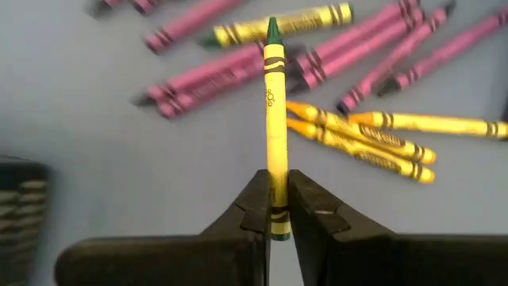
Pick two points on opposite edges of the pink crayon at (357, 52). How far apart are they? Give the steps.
True size ≈ 8.9 cm
Opposite edges: (289, 91), (423, 15)
Apparent size = √((423 − 289)² + (91 − 15)²) = 154 px
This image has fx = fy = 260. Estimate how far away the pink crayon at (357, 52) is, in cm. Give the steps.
Depth = focal length × true size ÷ apparent size = 260 × 8.9 ÷ 154 = 15.0 cm
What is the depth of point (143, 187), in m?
0.157
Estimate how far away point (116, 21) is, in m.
0.155
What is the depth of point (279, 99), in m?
0.100
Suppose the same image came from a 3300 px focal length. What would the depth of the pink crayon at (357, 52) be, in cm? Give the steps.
Depth = focal length × true size ÷ apparent size = 3300 × 8.9 ÷ 154 = 190.7 cm
